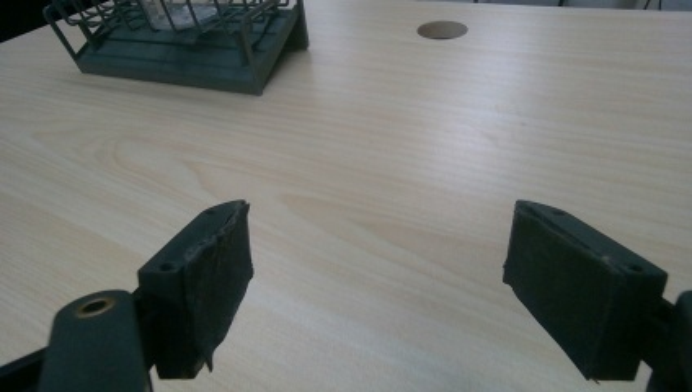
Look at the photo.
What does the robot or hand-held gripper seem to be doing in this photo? Its open, empty jaws are held over a table, perhaps before reaching for something.
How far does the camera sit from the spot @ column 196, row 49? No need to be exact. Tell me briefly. Its depth is about 13 inches.
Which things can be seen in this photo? A wooden-looking table with a round hole or disc in it, a dark wire rack, and two dark gripper jaws.
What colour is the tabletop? Light wood or beige
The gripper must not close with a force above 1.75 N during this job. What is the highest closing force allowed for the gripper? 1.75 N
